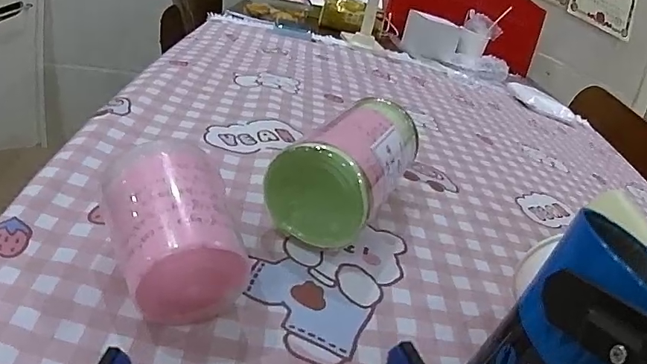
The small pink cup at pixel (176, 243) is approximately 2 inches in width.
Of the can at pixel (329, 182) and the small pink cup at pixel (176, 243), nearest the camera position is the small pink cup.
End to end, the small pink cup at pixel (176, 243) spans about 3 inches.
